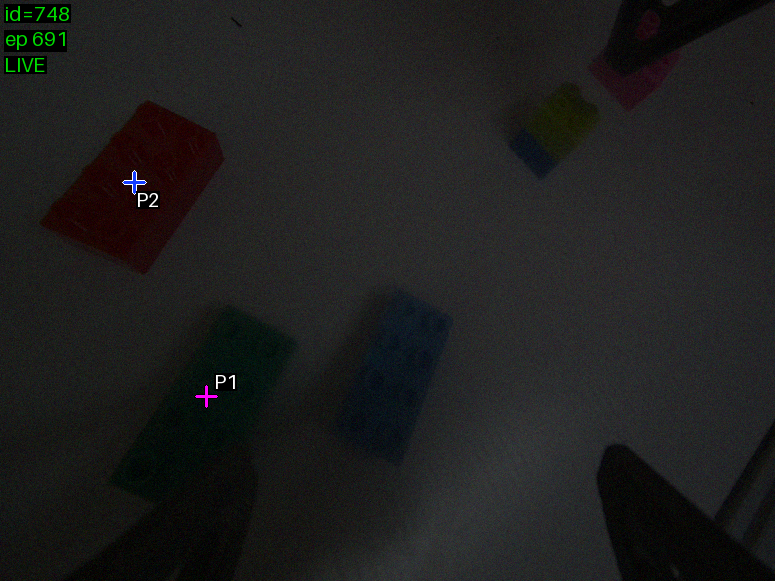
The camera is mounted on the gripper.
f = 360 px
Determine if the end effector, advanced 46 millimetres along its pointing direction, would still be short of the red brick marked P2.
Yes.
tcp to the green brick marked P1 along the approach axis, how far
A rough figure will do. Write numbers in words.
Thirty-two millimetres.
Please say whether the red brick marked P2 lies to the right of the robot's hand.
No.
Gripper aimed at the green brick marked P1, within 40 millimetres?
No.
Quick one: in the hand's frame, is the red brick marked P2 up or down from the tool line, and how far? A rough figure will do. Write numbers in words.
Fifty-one millimetres up.
